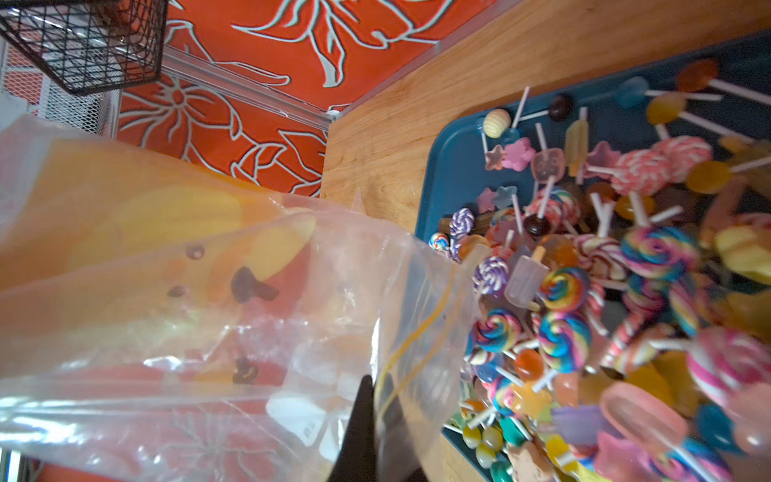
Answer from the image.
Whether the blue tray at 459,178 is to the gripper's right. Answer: Yes.
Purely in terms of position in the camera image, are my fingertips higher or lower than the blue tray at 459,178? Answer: Lower.
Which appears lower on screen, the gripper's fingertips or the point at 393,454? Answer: The point at 393,454.
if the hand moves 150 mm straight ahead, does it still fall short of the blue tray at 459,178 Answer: Yes.
